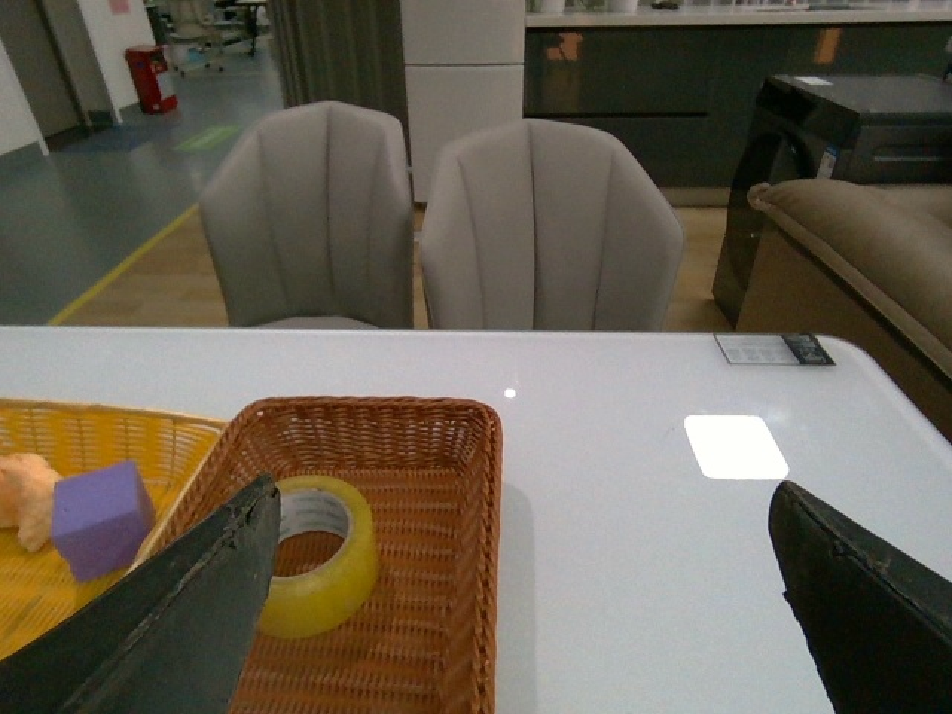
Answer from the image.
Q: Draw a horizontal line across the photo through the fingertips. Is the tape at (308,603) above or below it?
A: The tape at (308,603) appears below the fingertips in the photo.
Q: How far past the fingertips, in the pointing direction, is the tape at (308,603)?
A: 0.186 metres more.
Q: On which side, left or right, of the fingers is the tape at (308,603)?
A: Pretty sure it's left.
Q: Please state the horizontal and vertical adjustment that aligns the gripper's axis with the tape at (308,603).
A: Go 0.121 metres to the left and 0.268 metres down.
